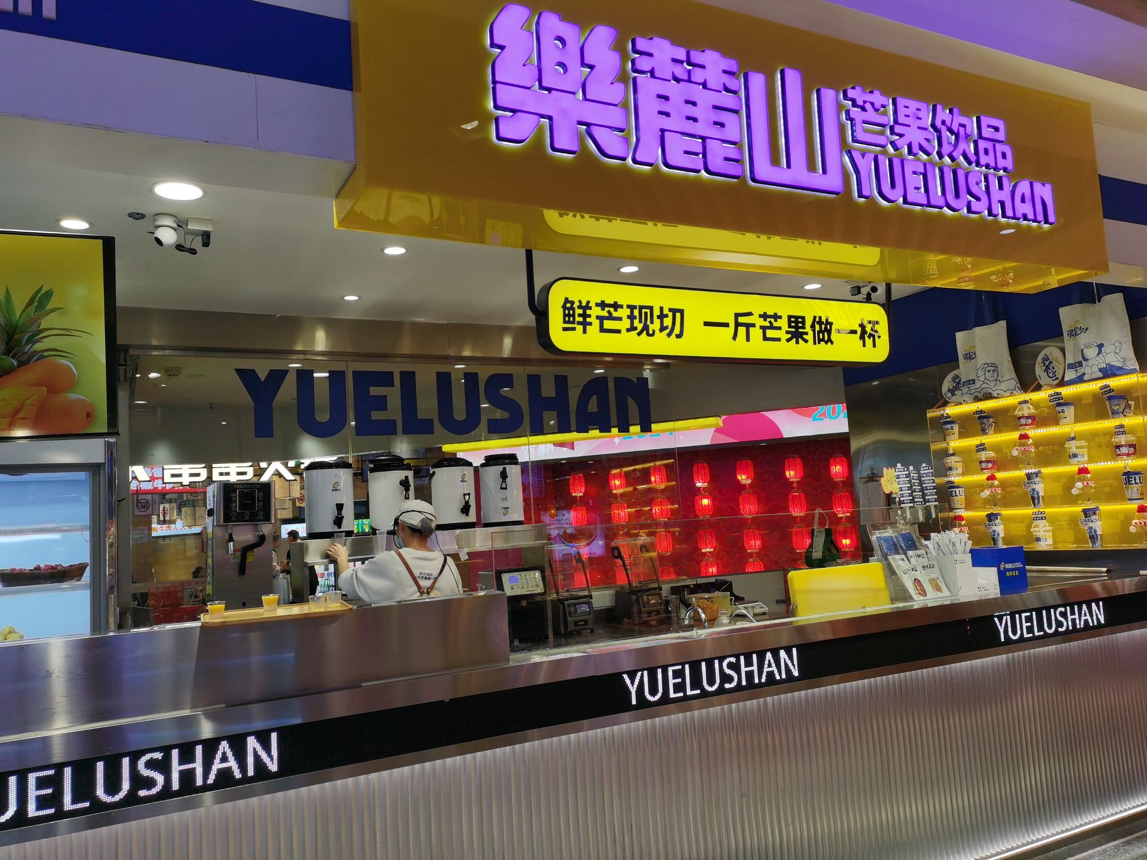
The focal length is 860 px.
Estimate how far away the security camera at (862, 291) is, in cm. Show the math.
Edge pixels: (847, 287), (881, 287)
True size ~ 20.3 cm
Apparent size = 881 - 847 = 34 px
Distance = focal length * true size / apparent size = 860 * 20.3 / 34 = 513.5 cm
